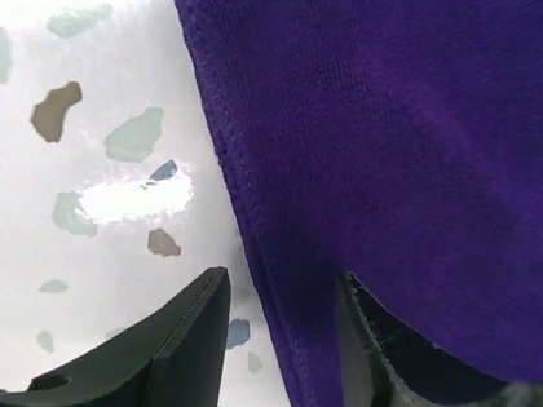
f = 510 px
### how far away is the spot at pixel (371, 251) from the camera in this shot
15.4 centimeters

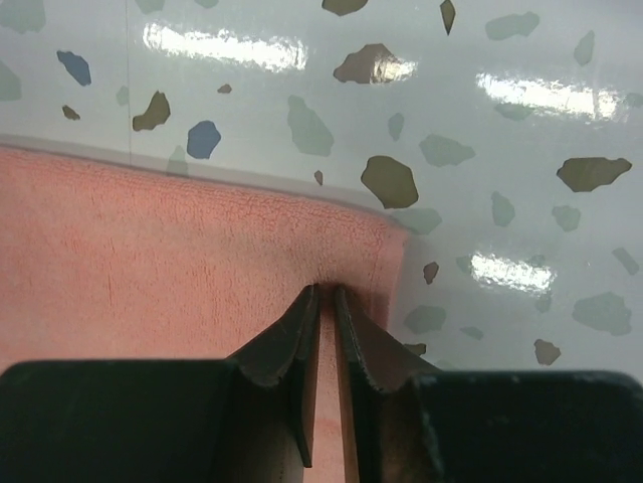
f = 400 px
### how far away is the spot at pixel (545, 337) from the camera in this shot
14.2 centimeters

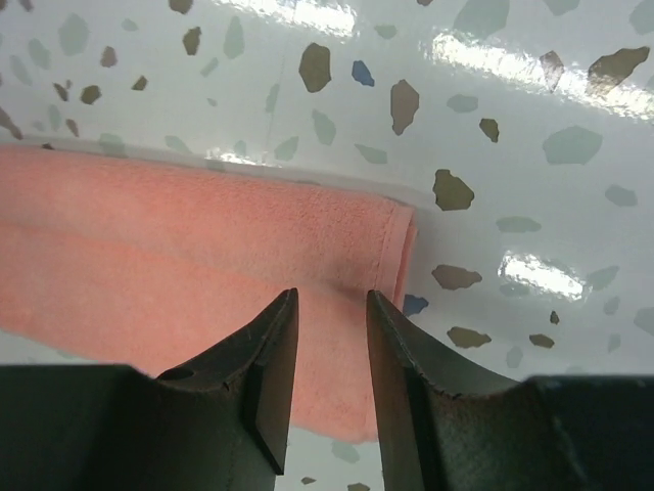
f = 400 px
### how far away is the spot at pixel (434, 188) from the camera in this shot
17.0 centimeters

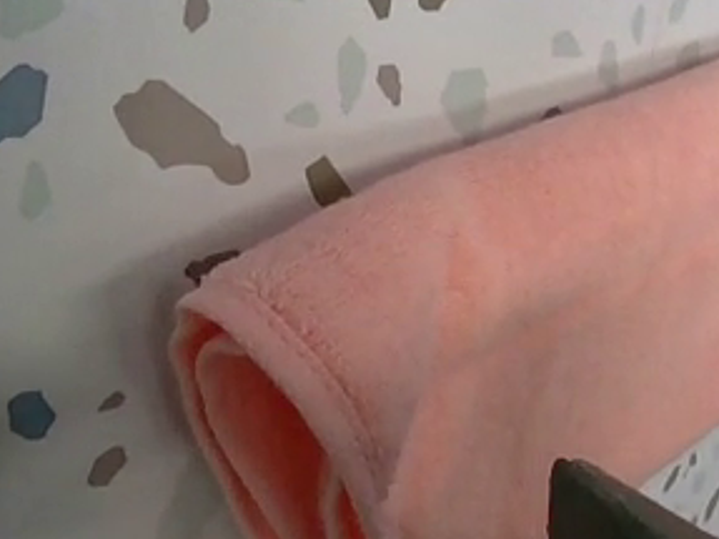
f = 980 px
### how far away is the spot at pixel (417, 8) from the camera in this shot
19.8 centimeters

